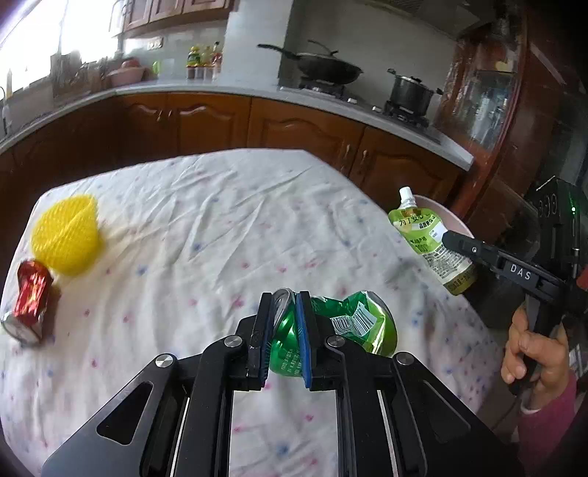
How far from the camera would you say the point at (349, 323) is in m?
0.116 m
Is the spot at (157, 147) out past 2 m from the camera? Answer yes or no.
No
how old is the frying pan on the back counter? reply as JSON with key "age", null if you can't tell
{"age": null}
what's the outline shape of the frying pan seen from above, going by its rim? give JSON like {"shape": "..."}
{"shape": "round"}
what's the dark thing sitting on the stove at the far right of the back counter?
a cooking pot
